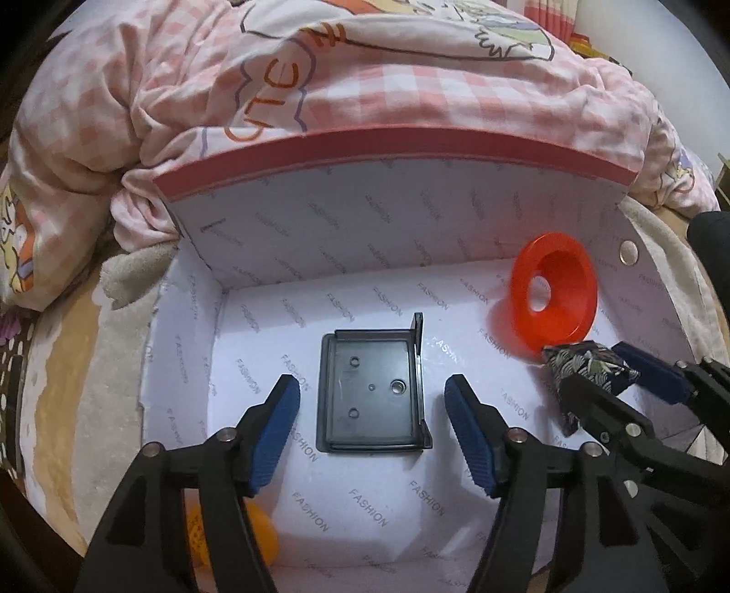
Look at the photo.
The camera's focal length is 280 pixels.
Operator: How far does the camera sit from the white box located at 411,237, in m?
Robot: Approx. 0.150 m.
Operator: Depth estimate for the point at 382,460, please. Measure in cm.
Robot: Approx. 11.3 cm.
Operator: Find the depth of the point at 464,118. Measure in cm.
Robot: Approx. 13.3 cm.
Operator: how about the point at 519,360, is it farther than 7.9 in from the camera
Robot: No.
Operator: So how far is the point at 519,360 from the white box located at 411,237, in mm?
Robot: Approx. 91 mm.
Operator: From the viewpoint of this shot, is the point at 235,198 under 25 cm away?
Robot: Yes.
